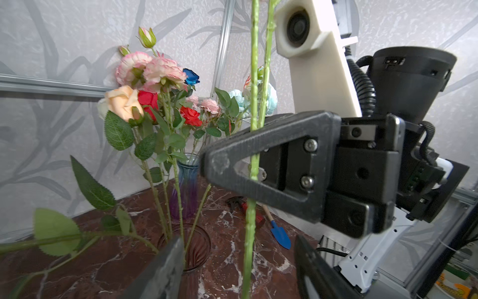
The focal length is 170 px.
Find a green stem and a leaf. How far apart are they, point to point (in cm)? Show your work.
Green stem: at (135, 129), depth: about 27.8 cm
Leaf: at (118, 132), depth: about 25.3 cm
Gap in the image plane: about 1.2 cm
Depth gap = 27.8 - 25.3 = 2.5 cm
Total distance = sqrt(gap in the image plane^2 + depth gap^2) = sqrt(1.2^2 + 2.5^2) = 2.8 cm
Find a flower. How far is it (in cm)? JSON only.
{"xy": [190, 113], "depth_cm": 55.1}
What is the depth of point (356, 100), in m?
0.114
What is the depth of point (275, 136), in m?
0.091
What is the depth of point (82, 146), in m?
0.532
